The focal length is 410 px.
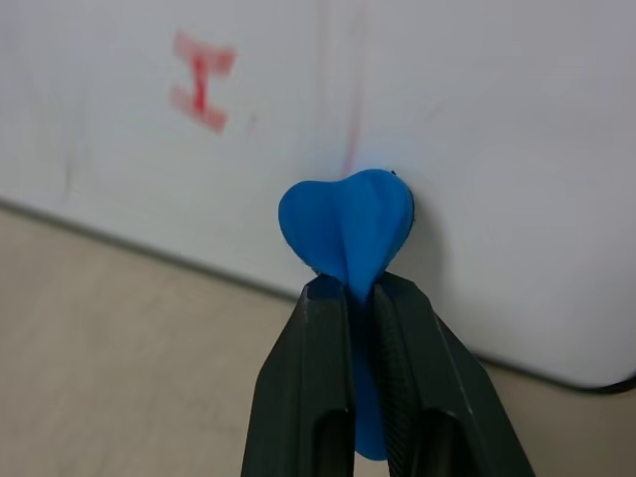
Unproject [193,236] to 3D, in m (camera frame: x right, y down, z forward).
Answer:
(-0.043, -0.001, 0.140)

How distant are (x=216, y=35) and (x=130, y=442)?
0.13 m

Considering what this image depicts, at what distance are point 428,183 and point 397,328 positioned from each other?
1.73 inches

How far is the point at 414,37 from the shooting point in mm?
83

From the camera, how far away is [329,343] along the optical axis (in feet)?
0.22

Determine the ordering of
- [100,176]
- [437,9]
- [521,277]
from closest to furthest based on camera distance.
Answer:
[437,9], [521,277], [100,176]

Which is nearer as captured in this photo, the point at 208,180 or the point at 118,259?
the point at 208,180

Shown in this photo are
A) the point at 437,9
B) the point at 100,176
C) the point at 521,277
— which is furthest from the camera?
the point at 100,176

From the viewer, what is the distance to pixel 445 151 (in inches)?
3.75

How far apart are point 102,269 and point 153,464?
0.242ft

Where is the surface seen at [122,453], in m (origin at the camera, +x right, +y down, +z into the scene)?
(-0.065, 0.072, 0.134)

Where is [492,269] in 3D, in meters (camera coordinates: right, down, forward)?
(0.046, 0.008, 0.108)

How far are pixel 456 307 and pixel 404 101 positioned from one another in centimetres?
6.1

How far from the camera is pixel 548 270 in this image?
10.3 cm

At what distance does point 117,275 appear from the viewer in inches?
6.15

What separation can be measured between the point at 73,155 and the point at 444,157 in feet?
0.39

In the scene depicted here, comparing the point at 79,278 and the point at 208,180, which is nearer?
the point at 208,180

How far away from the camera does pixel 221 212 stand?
0.13m

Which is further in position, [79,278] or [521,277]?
[79,278]

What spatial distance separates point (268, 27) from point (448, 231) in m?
0.07

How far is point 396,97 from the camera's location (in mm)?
91

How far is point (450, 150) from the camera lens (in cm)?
9.5

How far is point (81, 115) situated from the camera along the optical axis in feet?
0.40
